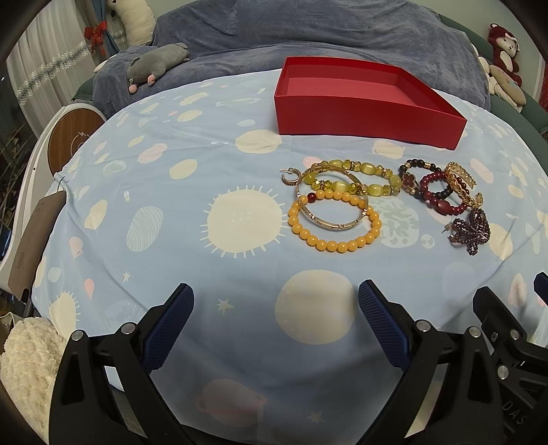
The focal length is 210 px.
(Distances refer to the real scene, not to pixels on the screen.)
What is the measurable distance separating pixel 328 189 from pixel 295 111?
0.319 feet

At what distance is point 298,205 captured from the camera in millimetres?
162

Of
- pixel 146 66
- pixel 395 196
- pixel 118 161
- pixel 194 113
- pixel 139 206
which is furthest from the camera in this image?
pixel 146 66

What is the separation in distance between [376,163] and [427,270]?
114 millimetres

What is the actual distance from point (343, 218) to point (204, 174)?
0.14m

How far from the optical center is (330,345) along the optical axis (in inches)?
4.11

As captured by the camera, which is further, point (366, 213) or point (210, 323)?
point (366, 213)

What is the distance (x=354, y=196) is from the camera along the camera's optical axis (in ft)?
0.52

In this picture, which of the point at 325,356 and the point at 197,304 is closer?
the point at 325,356

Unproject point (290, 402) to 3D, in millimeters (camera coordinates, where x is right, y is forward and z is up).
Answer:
(9, 85, -100)

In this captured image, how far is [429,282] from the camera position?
0.12m

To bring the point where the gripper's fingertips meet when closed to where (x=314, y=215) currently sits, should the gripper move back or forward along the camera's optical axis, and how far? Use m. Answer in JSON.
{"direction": "forward", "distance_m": 0.028}

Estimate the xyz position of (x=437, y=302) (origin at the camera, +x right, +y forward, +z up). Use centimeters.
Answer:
(11.3, 10.6, -5.5)

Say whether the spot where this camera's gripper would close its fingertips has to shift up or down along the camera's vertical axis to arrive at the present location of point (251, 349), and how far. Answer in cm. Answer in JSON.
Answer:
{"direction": "down", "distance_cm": 4.0}

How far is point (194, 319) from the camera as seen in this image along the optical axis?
0.12 meters

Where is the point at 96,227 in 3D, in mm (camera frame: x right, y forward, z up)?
(-204, 178, -5)

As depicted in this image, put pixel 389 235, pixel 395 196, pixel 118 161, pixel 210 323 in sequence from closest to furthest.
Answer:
pixel 210 323 → pixel 389 235 → pixel 395 196 → pixel 118 161

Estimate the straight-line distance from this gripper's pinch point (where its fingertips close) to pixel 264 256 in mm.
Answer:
18

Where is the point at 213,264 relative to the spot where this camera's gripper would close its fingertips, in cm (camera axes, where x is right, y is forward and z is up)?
(-4.3, 1.2, 0.5)

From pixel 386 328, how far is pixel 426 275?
0.07 metres

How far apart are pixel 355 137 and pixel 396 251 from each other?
0.14 meters

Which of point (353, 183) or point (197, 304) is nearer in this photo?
point (197, 304)

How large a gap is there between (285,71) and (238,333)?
0.36m

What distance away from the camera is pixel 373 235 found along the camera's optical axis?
13.8 centimetres

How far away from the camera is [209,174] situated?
0.20 meters

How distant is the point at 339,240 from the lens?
14.4 centimetres

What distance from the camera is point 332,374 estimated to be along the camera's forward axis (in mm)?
94
